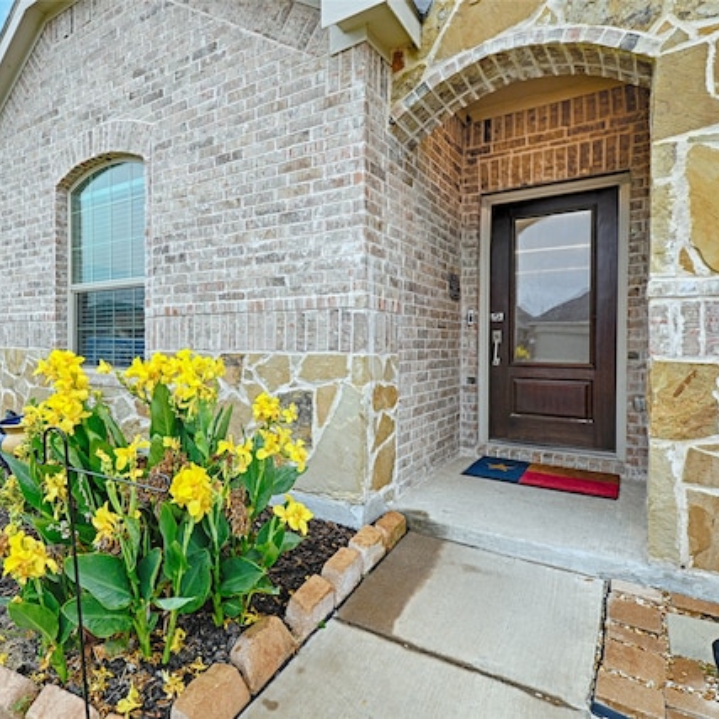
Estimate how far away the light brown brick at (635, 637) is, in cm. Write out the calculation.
Edges: (604, 628), (667, 648)
Actual span ≈ 27.7 cm
Span in pixels = √((667 − 604)² + (648 − 628)²) = 66 px
Focal length ≈ 500 px
Distance from the camera = focal length × actual span / span in pixels = 500 × 27.7 / 66 = 209.8 cm
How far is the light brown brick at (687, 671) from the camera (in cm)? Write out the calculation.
Edges: (668, 674), (706, 674)
Actual span ≈ 14.2 cm
Span in pixels = 706 − 668 = 38 px
Distance from the camera = focal length × actual span / span in pixels = 500 × 14.2 / 38 = 186.8 cm
